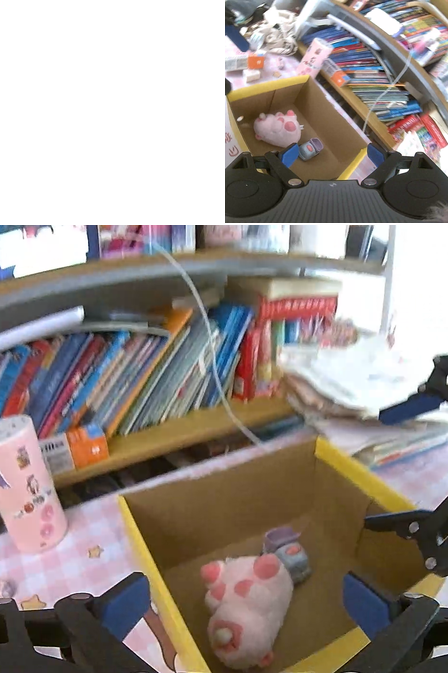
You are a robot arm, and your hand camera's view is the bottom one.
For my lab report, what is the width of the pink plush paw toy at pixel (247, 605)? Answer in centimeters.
Close to 6.9 cm.

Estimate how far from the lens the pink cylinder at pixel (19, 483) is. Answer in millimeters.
It's roughly 352 mm from the lens.

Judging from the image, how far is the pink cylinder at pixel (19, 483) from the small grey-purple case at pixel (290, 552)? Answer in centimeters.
Best guess: 31.7 cm.

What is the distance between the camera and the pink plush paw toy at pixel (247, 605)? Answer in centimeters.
Approximately 28.8 cm.

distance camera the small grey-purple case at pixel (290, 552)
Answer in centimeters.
Approximately 37.3 cm.

